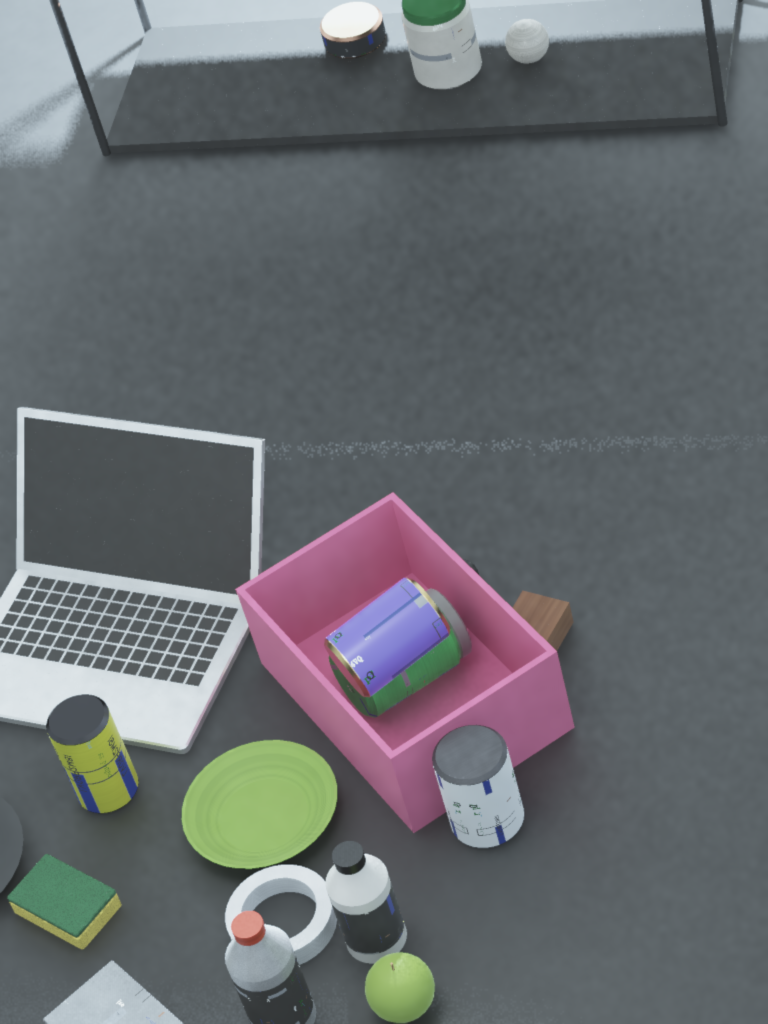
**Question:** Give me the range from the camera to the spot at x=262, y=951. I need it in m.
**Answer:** 2.47

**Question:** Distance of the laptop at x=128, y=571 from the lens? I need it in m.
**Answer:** 2.99

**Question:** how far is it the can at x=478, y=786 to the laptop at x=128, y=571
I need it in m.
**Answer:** 0.58

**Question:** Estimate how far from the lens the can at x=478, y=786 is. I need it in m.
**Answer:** 2.59

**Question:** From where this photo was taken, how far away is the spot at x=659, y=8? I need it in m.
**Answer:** 3.53

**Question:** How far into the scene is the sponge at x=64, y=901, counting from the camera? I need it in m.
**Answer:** 2.68

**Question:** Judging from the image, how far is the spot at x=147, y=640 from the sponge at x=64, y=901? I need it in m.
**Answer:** 0.35

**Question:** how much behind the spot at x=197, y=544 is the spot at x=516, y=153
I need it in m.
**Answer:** 0.46

